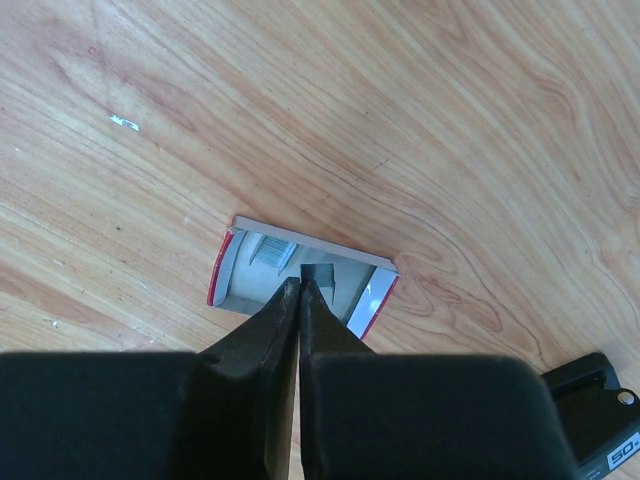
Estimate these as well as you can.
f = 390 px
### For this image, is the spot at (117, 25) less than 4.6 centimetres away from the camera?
Nope

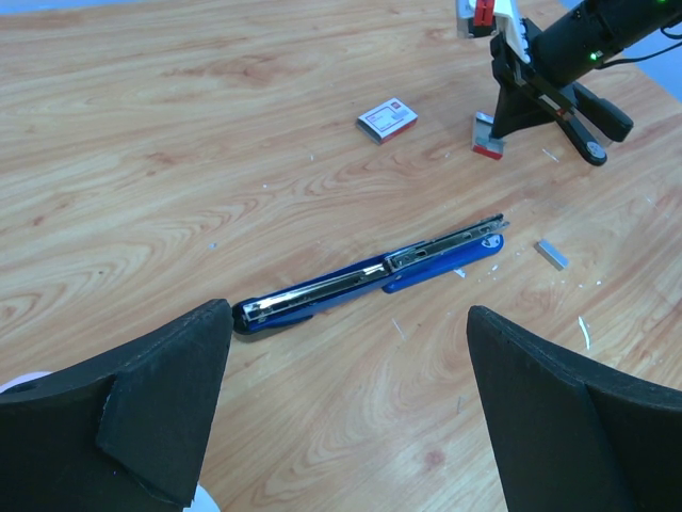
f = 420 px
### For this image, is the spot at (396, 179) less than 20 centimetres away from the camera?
Nope

